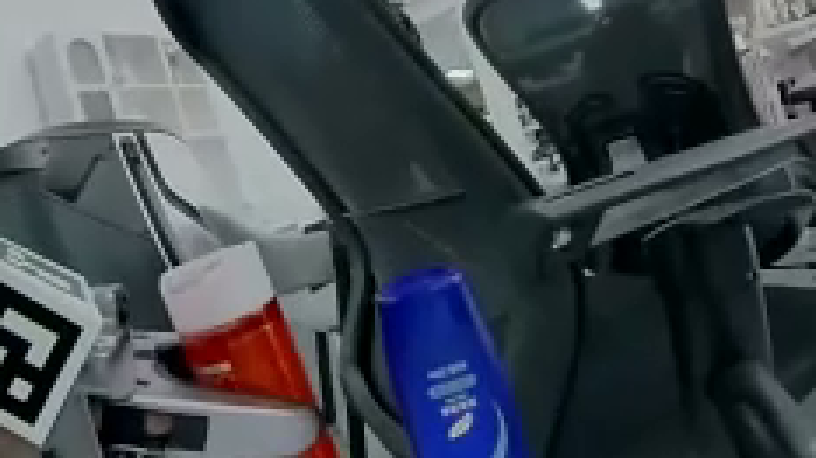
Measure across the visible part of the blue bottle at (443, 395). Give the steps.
True size ≈ 5.3 cm
Opposite edges: (396, 409), (507, 377)
Apparent size = sqrt((507 - 396)^2 + (409 - 377)^2) = 116 px
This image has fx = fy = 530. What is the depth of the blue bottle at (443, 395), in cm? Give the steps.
Depth = focal length * true size / apparent size = 530 * 5.3 / 116 = 24.2 cm
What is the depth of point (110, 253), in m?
1.148
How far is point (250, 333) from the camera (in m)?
0.258
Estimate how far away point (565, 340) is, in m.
0.318
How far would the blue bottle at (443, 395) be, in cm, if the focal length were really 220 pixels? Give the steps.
Depth = focal length * true size / apparent size = 220 * 5.3 / 116 = 10.1 cm
